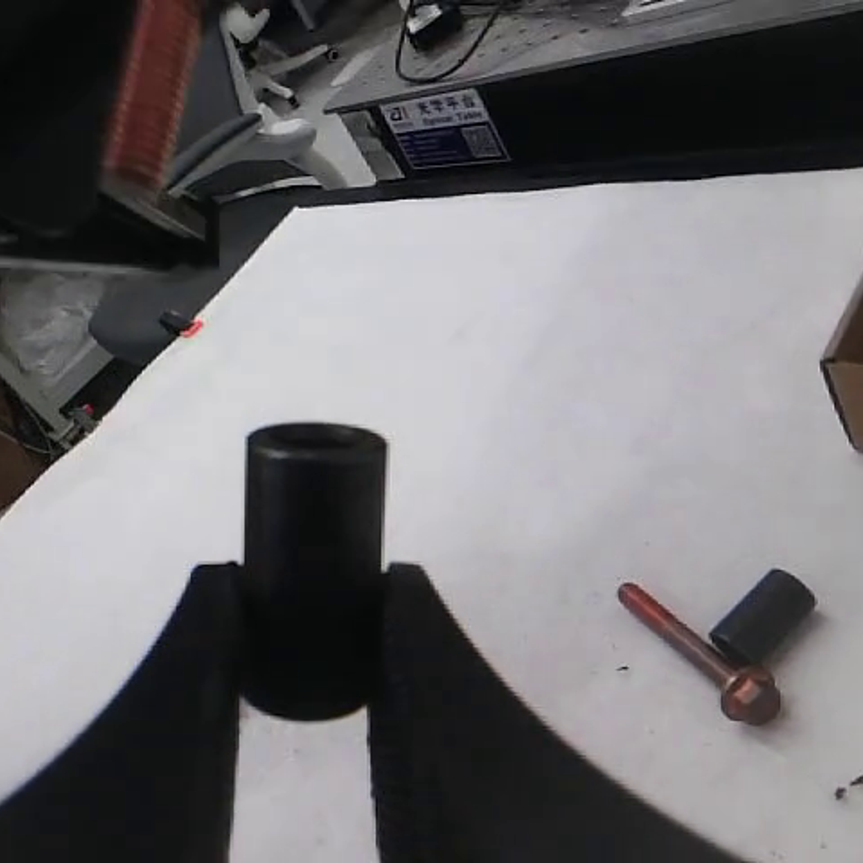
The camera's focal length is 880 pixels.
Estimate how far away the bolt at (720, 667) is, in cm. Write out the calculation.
True size ≈ 6.6 cm
Opposite edges: (639, 586), (771, 718)
Apparent size = √((771 - 639)² + (718 - 586)²) = 187 px
Distance from the camera = focal length · true size / apparent size = 880 · 6.6 / 187 = 31.1 cm
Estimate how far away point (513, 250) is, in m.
0.575
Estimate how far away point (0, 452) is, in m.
2.295
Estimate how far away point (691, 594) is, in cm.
33.7
